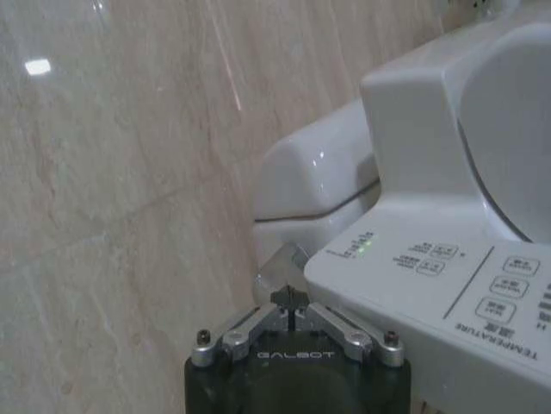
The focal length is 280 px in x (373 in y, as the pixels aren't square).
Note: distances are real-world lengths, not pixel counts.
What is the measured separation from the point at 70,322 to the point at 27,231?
127mm

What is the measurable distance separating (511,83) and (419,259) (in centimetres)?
10.0

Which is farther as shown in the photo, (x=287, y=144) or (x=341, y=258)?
(x=287, y=144)

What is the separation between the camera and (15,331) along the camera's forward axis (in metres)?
0.428

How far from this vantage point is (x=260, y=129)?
44.5cm

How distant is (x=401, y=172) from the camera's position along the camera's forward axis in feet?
0.808

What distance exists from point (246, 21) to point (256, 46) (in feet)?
0.096

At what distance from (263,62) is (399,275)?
34.0 cm

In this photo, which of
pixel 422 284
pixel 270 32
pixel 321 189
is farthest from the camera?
pixel 270 32

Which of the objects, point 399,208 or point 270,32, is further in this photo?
point 270,32

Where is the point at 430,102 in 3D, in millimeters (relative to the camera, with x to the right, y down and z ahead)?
(118, -63, 209)

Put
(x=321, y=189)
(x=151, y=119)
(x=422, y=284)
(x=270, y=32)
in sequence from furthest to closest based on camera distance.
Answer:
(x=151, y=119), (x=270, y=32), (x=321, y=189), (x=422, y=284)

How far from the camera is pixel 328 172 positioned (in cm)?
30.5

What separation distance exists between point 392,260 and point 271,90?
305 mm

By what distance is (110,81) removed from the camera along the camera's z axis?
17.85 inches

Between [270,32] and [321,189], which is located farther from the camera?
[270,32]

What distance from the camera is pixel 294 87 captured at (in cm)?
44.6

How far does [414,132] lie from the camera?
0.739 feet

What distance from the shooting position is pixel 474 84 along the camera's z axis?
18.8cm

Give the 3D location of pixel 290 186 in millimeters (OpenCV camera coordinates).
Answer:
(17, -22, 328)

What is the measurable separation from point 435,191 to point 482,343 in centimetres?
12.2

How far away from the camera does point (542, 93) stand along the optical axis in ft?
0.526

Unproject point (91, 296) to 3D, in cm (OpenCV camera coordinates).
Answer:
(-32.1, 11.0, 48.0)
